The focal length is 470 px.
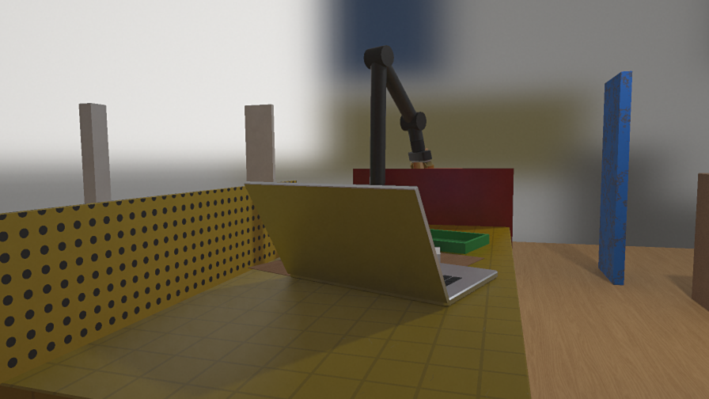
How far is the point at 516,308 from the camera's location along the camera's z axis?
2.323 ft

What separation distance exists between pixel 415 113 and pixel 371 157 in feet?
0.939

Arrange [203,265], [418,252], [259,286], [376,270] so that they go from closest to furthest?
[418,252], [376,270], [259,286], [203,265]

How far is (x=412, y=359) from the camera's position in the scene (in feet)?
1.750

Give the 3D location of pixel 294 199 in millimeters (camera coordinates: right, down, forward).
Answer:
(-96, -1, 758)

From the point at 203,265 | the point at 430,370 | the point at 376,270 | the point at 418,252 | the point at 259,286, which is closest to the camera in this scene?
the point at 430,370

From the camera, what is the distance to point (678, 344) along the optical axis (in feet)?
7.781

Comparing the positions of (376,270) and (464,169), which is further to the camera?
(464,169)

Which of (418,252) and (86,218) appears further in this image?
(86,218)

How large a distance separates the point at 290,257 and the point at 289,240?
47 millimetres

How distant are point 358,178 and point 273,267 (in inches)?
28.85

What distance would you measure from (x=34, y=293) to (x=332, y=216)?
0.506 metres

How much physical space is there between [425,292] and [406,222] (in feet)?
0.436

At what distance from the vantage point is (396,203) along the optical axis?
0.646 metres

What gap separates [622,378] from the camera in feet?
6.612

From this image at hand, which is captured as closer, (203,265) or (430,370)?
(430,370)

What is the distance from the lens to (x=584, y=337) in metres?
2.477

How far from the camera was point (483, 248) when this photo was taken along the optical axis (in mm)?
1180

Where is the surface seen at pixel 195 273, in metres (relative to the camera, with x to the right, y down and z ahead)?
(-0.397, 0.185, 1.181)

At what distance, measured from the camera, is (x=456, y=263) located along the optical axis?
1011 mm

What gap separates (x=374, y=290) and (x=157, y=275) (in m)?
0.538

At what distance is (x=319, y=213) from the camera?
0.746m

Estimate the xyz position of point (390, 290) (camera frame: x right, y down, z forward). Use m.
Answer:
(0.058, 0.147, 0.765)
